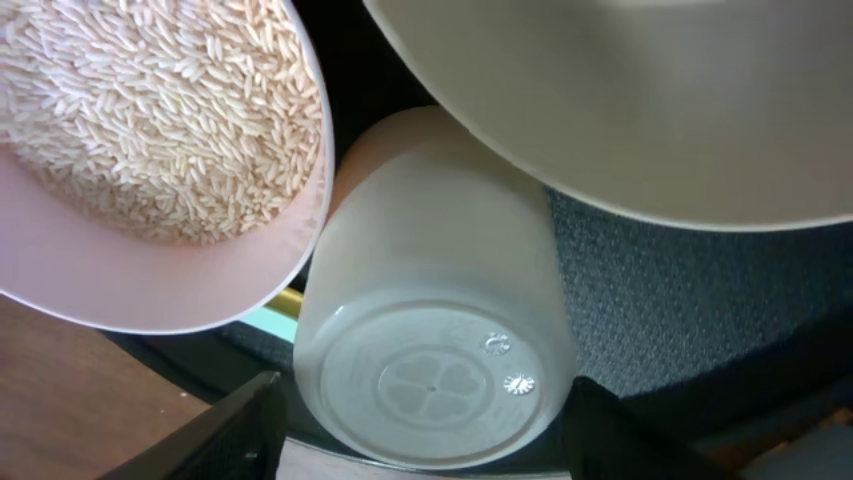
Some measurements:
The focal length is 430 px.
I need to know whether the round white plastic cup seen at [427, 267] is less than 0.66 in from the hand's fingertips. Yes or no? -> no
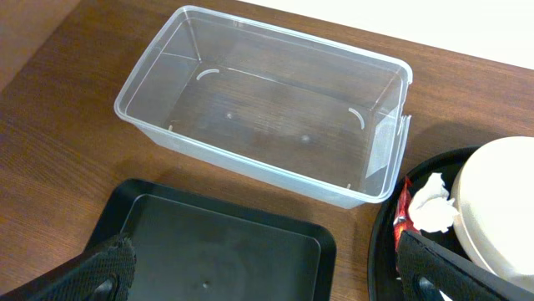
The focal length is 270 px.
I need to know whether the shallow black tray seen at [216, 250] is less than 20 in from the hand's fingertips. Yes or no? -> yes
